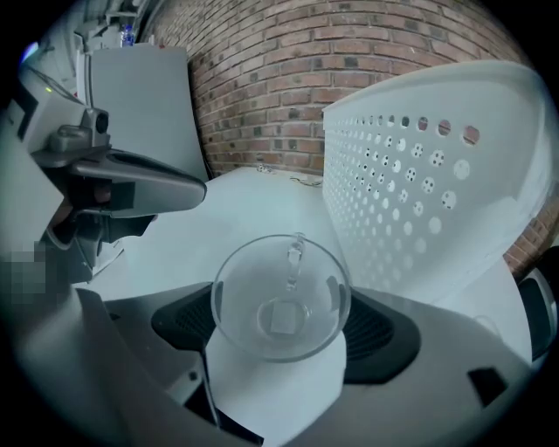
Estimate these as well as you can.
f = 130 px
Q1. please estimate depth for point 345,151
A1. 6.4 inches

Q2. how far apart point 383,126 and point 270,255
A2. 5.4 inches

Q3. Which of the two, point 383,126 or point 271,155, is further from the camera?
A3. Point 271,155

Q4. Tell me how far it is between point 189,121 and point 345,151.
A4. 32.6 inches

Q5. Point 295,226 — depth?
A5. 10.3 inches

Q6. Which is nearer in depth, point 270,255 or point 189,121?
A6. Point 270,255

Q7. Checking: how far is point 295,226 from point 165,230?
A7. 12.8 inches

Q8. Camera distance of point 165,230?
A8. 10.8 inches

